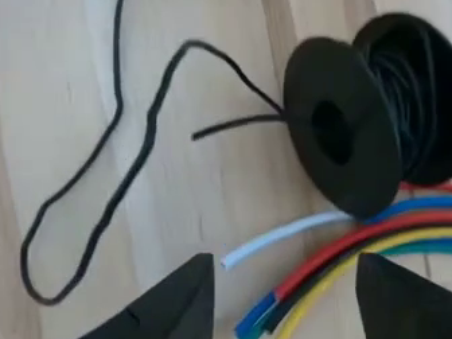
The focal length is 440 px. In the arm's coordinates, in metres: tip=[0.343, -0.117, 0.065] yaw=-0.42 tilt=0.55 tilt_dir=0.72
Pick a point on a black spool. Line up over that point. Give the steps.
Black spool: pixel (382, 105)
Where the gripper would land: (229, 271)
Offset right in the image ≈ 0.037 m
Offset up in the image ≈ 0.053 m
Image right, in the arm's axes = (cos(yaw), sin(yaw)) = (cos(-0.42), sin(-0.42)) = (0.913, -0.408)
Image up, in the arm's axes = (-sin(yaw), cos(yaw)) = (0.408, 0.913)
Move = offset right * image right + offset up * image up = 0.037 * (0.913, -0.408) + 0.053 * (0.408, 0.913) = (0.055, 0.033) m
Target = tip + move = (0.343, -0.117) + (0.055, 0.033) = (0.398, -0.084) m
Length of the move = sqrt(0.055^2 + 0.033^2) = 0.064 m
Lined up before moving (within 0.02 m)? 0.064 >= 0.02, so no
